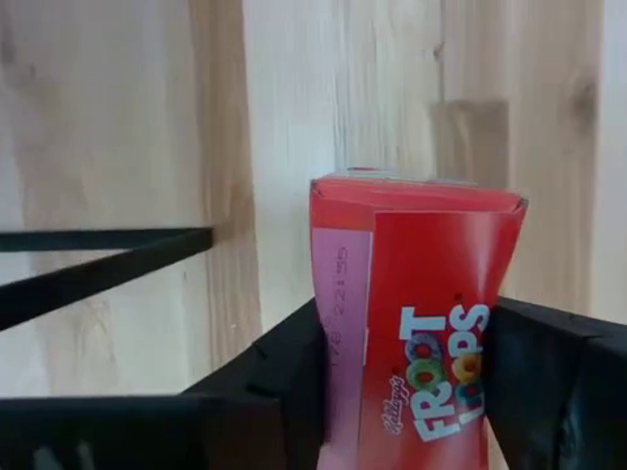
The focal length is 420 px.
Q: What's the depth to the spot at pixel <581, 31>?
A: 191 millimetres
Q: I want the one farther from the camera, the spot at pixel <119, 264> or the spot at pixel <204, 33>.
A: The spot at pixel <204, 33>
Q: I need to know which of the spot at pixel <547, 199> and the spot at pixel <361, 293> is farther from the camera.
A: The spot at pixel <547, 199>
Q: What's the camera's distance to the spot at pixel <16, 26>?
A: 236 millimetres
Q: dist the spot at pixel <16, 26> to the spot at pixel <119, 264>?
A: 168 millimetres
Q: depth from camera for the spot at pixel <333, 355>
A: 88 millimetres
